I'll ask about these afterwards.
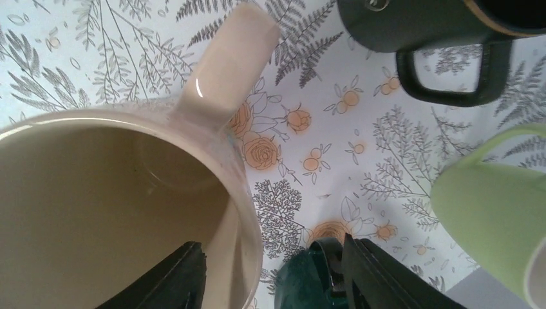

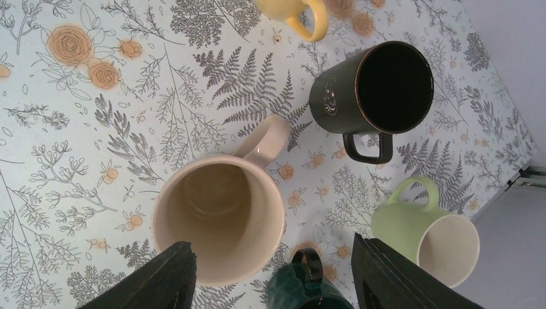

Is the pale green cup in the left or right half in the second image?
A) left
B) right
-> B
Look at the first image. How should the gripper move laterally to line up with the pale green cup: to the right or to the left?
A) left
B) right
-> B
